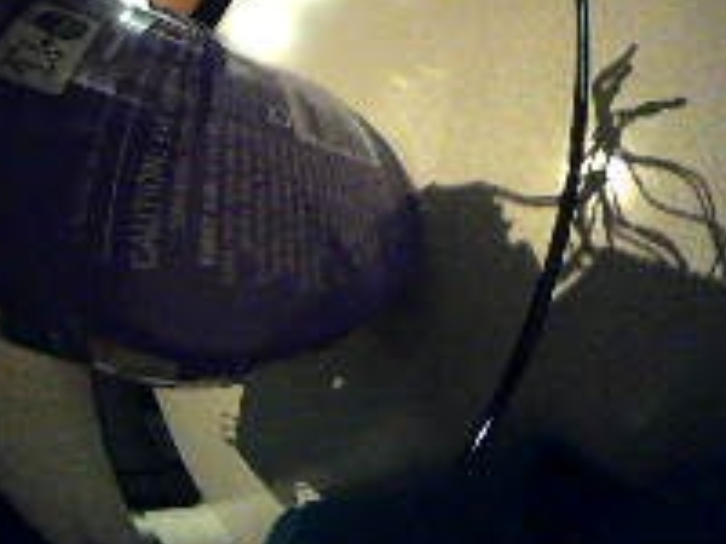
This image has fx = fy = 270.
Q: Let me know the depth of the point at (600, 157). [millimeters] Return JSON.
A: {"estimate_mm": 59}
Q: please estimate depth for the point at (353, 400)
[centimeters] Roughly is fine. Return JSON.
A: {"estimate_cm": 12}
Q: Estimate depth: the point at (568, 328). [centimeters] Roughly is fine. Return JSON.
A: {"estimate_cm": 7}
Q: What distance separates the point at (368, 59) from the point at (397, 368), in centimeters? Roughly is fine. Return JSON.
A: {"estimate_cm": 15}
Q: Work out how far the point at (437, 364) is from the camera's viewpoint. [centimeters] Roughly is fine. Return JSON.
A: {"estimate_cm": 9}
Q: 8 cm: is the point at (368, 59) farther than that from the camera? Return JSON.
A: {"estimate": true}
